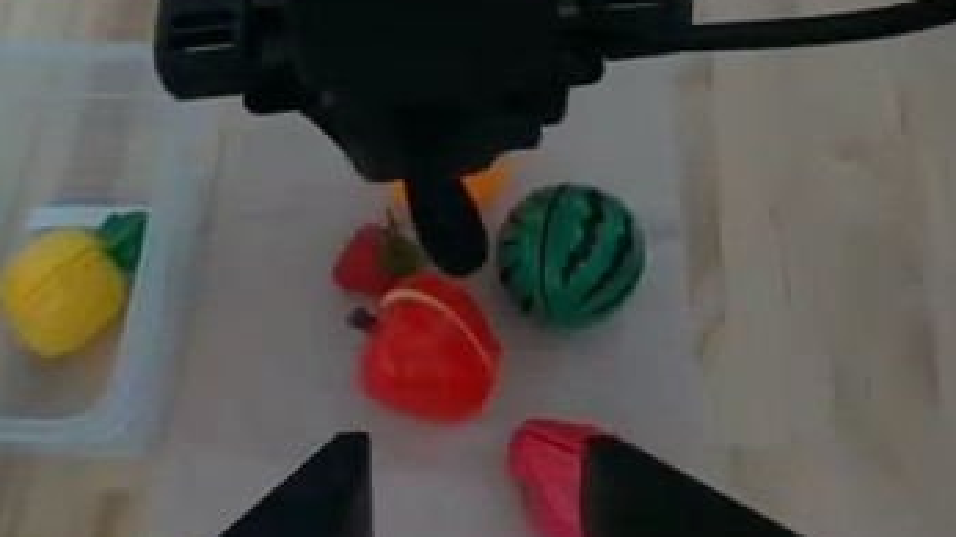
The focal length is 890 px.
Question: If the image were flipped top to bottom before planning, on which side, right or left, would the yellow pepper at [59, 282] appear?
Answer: left

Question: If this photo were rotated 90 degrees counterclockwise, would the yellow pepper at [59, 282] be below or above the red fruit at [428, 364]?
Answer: below

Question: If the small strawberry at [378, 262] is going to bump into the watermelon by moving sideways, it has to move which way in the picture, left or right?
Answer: right

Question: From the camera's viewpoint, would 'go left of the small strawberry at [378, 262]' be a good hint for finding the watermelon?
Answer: no

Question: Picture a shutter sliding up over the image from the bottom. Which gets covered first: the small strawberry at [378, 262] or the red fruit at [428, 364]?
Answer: the red fruit

